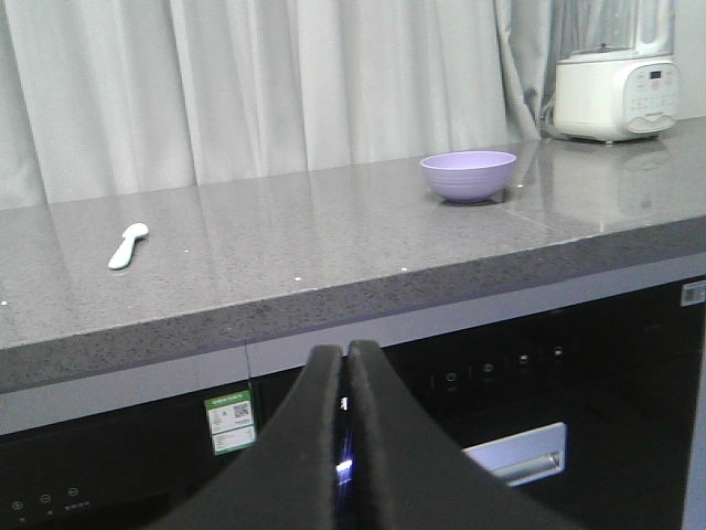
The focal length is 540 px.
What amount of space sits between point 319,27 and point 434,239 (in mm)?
616

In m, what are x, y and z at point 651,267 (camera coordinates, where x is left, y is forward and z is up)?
(-0.370, 0.660, -0.030)

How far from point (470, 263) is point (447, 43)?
771mm

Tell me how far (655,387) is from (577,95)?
2.156 ft

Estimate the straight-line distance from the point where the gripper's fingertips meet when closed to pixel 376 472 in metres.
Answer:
0.046

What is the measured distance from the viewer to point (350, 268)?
0.577 meters

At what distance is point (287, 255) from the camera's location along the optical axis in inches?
24.92

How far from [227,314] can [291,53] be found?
73.4cm

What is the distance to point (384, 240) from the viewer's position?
657 millimetres

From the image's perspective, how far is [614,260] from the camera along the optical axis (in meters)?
0.627

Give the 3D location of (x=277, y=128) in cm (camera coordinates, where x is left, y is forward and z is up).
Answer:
(13.1, 111.4, 23.2)

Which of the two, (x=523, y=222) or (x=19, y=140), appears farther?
(x=19, y=140)

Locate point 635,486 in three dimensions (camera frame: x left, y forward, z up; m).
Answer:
(-0.406, 0.763, -0.336)

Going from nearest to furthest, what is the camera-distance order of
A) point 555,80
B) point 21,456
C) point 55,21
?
1. point 21,456
2. point 55,21
3. point 555,80

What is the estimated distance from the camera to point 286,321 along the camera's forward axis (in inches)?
21.01

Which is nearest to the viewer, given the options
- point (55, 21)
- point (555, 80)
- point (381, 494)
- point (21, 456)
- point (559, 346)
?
point (381, 494)

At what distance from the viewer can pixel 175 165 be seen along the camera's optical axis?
1.085 meters

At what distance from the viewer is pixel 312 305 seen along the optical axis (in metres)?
0.536

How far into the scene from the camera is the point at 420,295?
22.26 inches

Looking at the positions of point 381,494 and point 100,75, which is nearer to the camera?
point 381,494

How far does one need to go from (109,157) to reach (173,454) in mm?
693

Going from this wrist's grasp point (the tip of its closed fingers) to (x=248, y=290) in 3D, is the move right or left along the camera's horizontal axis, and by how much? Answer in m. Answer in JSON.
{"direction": "left", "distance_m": 0.092}

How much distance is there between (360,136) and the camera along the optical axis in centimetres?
118.1

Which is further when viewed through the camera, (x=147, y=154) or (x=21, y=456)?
(x=147, y=154)

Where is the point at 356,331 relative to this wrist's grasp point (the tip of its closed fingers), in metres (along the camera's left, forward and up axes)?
(-0.016, 0.449, -0.063)

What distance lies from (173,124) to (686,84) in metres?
1.221

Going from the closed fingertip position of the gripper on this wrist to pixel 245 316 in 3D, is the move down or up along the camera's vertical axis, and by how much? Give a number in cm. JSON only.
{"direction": "down", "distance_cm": 4.0}
